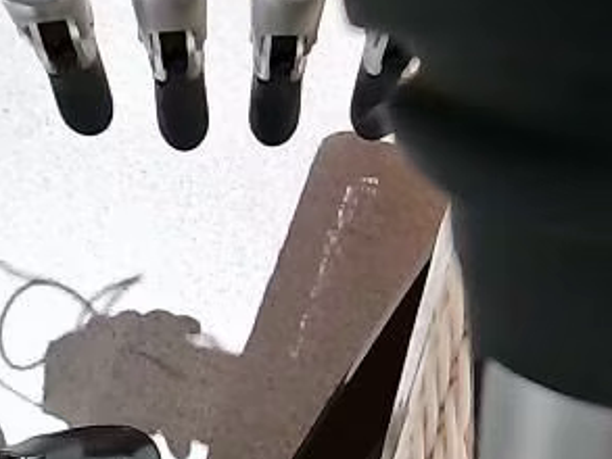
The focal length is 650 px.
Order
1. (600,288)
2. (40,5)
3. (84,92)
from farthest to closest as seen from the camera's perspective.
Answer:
(84,92) > (40,5) > (600,288)

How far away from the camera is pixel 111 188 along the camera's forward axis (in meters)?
0.532

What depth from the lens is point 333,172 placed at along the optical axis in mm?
602

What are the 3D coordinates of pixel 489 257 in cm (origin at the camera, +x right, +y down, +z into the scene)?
(1.7, 0.3, 6.7)

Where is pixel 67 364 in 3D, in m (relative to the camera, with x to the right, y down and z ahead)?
(-0.186, 0.105, 0.484)

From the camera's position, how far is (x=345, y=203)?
1.960 feet

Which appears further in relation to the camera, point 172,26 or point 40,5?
point 172,26

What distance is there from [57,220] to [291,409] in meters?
0.247

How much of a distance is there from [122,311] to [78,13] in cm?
39.5

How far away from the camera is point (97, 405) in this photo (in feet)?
1.586

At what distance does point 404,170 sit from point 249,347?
0.220 metres

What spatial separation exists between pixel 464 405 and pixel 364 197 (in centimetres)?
40.8

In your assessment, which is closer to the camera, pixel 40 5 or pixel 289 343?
pixel 40 5

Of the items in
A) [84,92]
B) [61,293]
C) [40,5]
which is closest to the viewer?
[40,5]

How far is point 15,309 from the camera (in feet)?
1.579

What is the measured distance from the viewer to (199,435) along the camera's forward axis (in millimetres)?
503

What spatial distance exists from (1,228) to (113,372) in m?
0.146

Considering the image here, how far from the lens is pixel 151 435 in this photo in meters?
0.491

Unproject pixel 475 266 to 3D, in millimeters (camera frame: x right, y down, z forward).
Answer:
(17, 4, 70)

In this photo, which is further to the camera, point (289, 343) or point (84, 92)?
point (289, 343)

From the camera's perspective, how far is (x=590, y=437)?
0.229ft

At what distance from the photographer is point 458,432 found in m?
0.204

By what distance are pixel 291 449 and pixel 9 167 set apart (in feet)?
1.066
